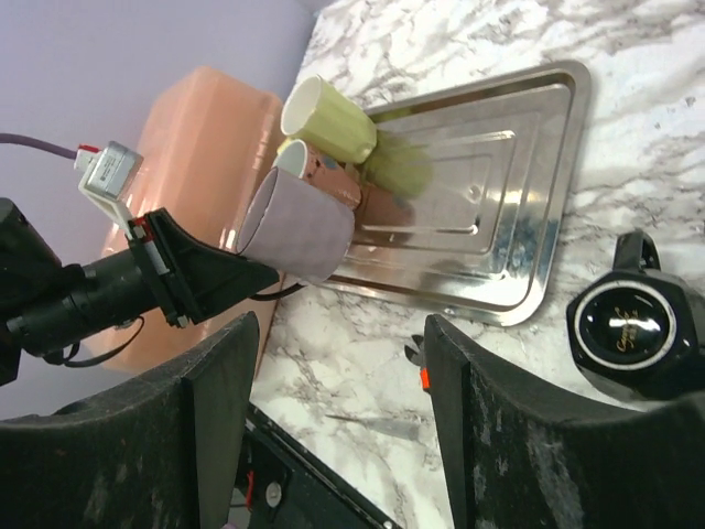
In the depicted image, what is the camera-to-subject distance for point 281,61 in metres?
0.861

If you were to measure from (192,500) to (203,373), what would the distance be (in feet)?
0.086

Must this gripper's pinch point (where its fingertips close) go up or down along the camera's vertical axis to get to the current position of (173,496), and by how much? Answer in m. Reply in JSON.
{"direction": "down", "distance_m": 0.024}

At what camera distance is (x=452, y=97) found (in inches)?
19.80

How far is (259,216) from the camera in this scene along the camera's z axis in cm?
41.0

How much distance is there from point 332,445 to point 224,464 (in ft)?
1.371

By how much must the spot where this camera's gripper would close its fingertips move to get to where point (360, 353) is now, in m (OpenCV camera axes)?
(0.011, 0.080, 0.357)

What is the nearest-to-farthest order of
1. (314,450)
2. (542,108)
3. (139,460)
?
(139,460) < (542,108) < (314,450)

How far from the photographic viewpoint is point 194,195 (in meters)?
0.547

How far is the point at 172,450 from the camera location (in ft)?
0.264

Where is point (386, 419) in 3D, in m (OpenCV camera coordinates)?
(0.032, 0.159, 0.453)

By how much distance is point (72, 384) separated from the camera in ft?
2.315

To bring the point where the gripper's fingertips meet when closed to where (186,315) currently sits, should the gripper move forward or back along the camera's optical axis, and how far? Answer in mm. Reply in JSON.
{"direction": "forward", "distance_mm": 217}

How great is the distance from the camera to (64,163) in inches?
25.74

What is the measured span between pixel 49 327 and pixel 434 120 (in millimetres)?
445

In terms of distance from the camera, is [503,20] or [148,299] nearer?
[148,299]

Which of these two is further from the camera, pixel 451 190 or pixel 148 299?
pixel 451 190

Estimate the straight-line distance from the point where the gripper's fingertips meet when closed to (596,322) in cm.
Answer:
15.9

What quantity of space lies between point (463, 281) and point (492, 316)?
0.053 metres

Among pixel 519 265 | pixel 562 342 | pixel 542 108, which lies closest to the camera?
pixel 562 342

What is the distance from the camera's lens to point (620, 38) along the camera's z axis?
38.3 centimetres

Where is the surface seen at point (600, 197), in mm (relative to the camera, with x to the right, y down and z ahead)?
(205, -58, 358)

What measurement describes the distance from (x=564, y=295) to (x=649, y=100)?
175mm

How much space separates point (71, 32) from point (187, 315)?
0.553 metres

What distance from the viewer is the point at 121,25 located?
0.676 m

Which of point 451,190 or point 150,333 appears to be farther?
point 150,333

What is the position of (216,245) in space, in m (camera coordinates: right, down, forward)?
(-0.183, -0.029, 0.567)
